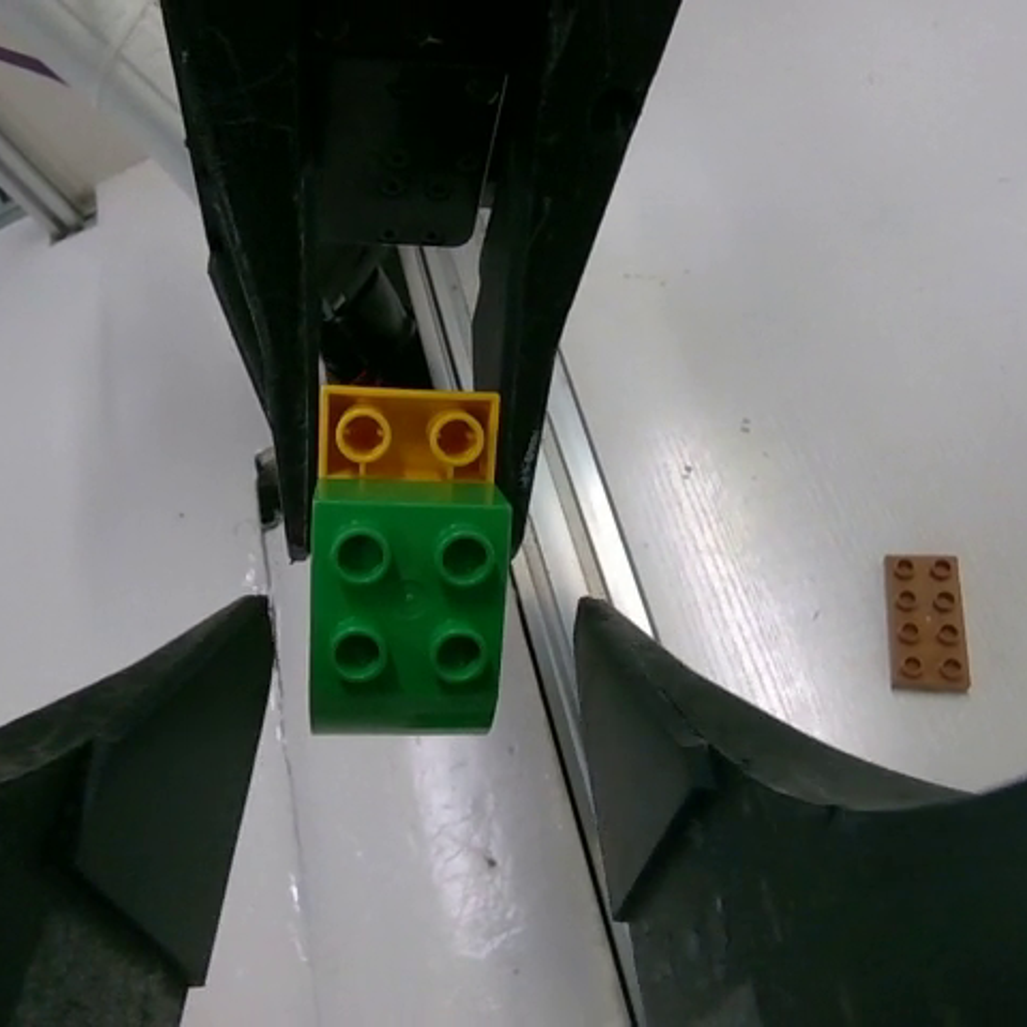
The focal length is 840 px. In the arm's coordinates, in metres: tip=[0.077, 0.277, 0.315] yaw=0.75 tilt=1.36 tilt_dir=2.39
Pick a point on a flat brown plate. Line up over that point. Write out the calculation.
Flat brown plate: at (927, 621)
Spot straight below the gripper: (420, 615)
Error right in the picture ≈ 0.142 m
Error up in the picture ≈ 0.084 m
Picture right, in the arm's axes = (cos(yaw), sin(yaw)) = (cos(0.75), sin(0.75)) = (0.732, 0.682)
Picture up, in the arm's axes = (-sin(yaw), cos(yaw)) = (-0.682, 0.732)
Move = error right · picture right + error up · picture up = 0.142 · (0.732, 0.682) + 0.084 · (-0.682, 0.732) = (0.047, 0.158) m
New position = tip + move = (0.077, 0.277) + (0.047, 0.158) = (0.124, 0.435) m
Distance to move = √(0.047² + 0.158²) = 0.165 m
Already lined up (within 0.02 m)? 0.165 ≥ 0.02, so no
